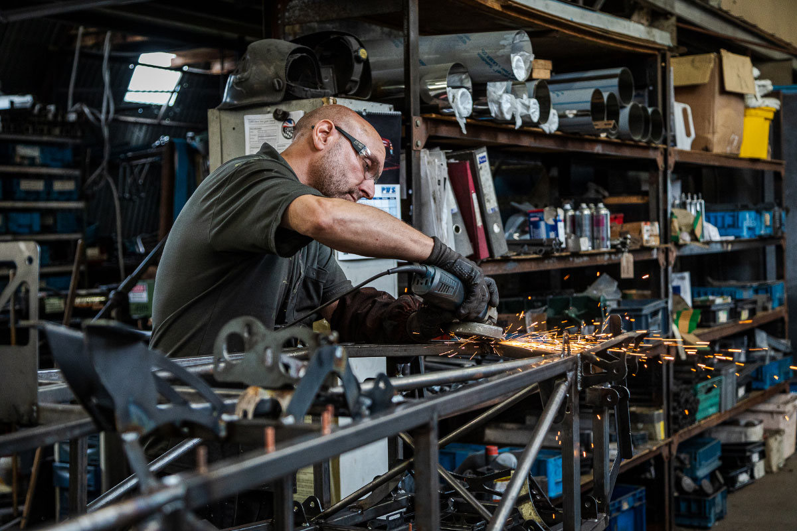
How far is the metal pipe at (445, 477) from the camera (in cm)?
246.9
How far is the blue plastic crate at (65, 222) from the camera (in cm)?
909.4
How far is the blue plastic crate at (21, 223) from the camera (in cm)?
864.1
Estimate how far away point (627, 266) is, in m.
4.902
